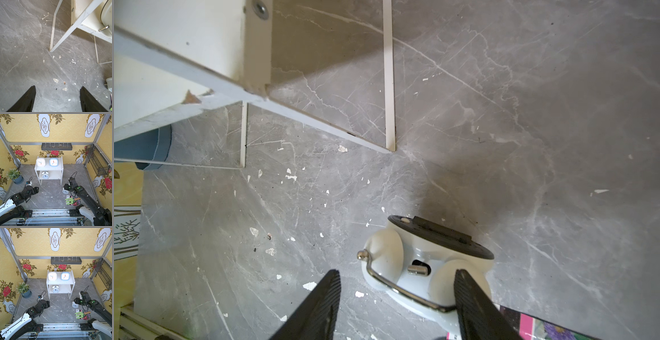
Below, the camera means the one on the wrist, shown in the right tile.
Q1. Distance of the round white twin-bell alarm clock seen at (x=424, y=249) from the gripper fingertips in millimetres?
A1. roughly 26 mm

